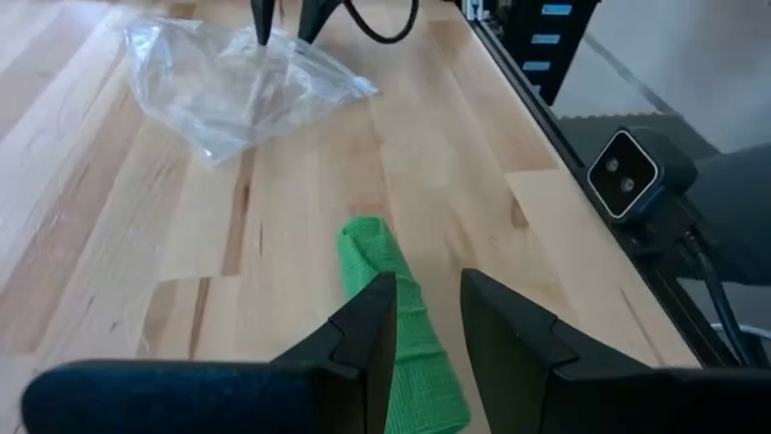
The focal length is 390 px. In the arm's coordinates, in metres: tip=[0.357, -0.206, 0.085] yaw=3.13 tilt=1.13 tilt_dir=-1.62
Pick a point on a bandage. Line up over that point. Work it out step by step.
Bandage: pixel (384, 261)
Spot straight below the gripper: (402, 376)
Gap right in the image: about -0.008 m
Gap up in the image: about 0.054 m
Image right, in the arm's axes = (cos(yaw), sin(yaw)) = (cos(3.13), sin(3.13)) = (-1.000, 0.012)
Image up, in the arm's axes = (-sin(yaw), cos(yaw)) = (-0.012, -1.000)
Move = gap right * image right + gap up * image up = -0.008 * (-1.000, 0.012) + 0.054 * (-0.012, -1.000) = (0.007, -0.054) m
New position = tip + move = (0.357, -0.206) + (0.007, -0.054) = (0.364, -0.260) m
Length of the move = sqrt(0.007^2 + (-0.054)^2) = 0.054 m
Lined up before moving (within 0.02 m)? 0.054 >= 0.02, so no
